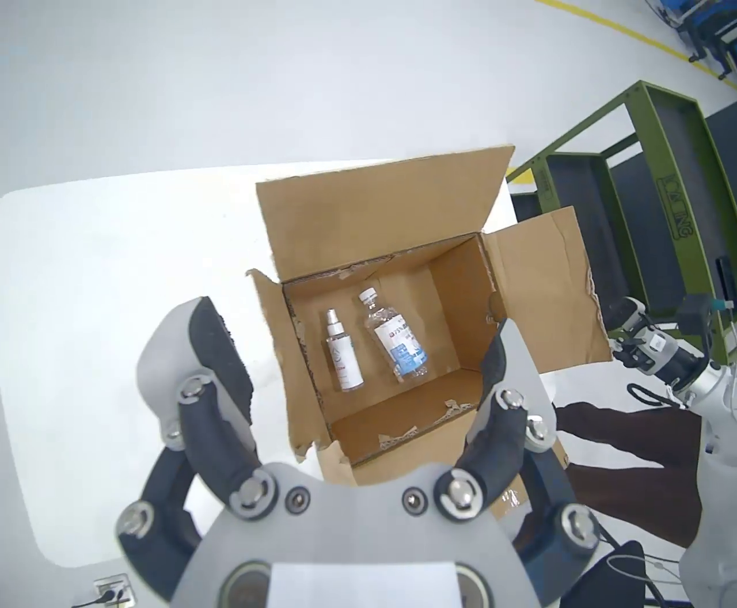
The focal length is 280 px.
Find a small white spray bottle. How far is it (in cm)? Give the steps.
Pixel: (343, 361)
Opposite edges: (330, 309), (353, 388)
Apparent size = √((353 - 330)² + (388 - 309)²) = 82 px
True size ≈ 13.7 cm
Distance = focal length · true size / apparent size = 280 · 13.7 / 82 = 46.8 cm
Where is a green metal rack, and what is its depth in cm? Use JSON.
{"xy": [634, 172], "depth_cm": 103.1}
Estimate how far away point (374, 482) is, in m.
0.312
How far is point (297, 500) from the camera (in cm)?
5.5
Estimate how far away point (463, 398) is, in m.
0.399
